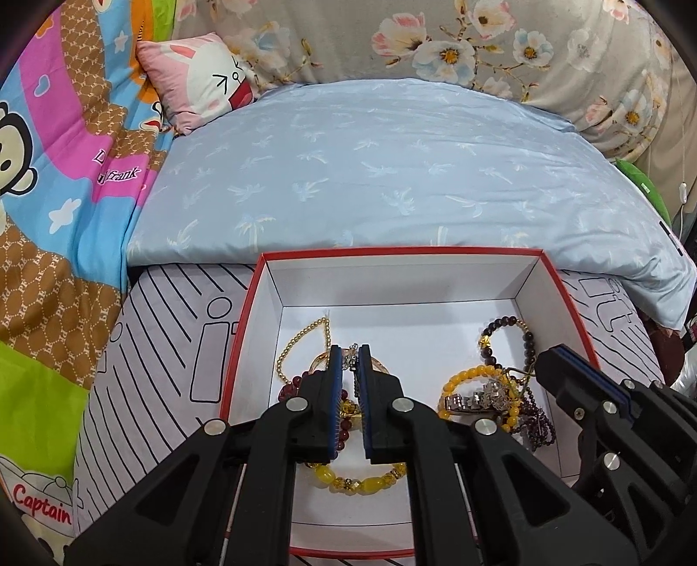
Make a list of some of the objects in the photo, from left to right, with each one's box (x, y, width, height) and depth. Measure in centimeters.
light blue quilt: [128, 79, 568, 249]; 33.7 cm
white box with red rim: [221, 247, 378, 312]; 22.2 cm
yellow bead bracelet: [306, 463, 100, 32]; 13.2 cm
yellow bead bracelet: [438, 365, 84, 68]; 14.5 cm

